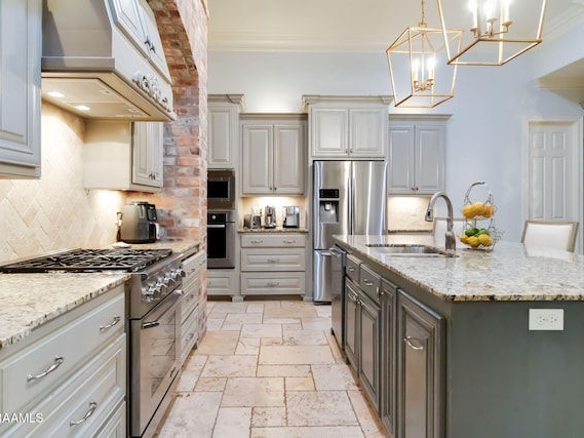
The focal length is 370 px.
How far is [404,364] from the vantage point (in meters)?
1.61

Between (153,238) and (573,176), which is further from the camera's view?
(573,176)

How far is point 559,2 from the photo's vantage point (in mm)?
4566

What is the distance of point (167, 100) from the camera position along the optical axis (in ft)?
7.64

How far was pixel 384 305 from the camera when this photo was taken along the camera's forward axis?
189cm

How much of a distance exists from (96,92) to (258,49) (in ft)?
12.7

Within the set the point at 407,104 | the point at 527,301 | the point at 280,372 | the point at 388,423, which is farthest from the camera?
the point at 407,104

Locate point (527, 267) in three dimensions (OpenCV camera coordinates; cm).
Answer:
(109, 22, 177)

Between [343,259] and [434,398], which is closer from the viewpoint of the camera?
[434,398]

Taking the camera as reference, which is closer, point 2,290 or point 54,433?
point 54,433

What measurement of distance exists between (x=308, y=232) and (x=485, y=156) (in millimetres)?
2909

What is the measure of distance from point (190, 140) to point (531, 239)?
2.96 m

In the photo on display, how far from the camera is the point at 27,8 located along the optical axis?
4.26 ft

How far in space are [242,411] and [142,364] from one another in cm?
79

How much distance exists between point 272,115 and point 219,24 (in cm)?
139

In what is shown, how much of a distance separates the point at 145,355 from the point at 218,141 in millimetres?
3392

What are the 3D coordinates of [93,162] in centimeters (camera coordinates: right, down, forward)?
(-139, -40, 258)

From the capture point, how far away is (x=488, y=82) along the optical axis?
5.55m

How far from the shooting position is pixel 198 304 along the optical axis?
3.22 m

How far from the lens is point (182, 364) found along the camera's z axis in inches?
103

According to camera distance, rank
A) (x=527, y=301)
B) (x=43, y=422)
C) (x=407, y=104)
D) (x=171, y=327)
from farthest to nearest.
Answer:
1. (x=407, y=104)
2. (x=171, y=327)
3. (x=527, y=301)
4. (x=43, y=422)

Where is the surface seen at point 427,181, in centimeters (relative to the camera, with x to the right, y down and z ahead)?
(184, -52, 516)

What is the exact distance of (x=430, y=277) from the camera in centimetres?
150
